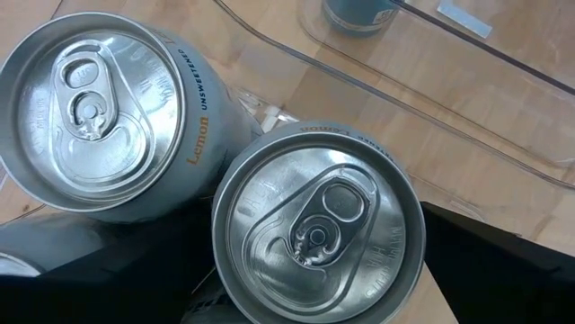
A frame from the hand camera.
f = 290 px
does the point at (202, 135) sit further than 20 cm away from the lens
(Y/N) N
the depth at the point at (349, 219)? 8.3 cm
How far is the point at (35, 112) from the point at (202, 135)? 5.0 cm
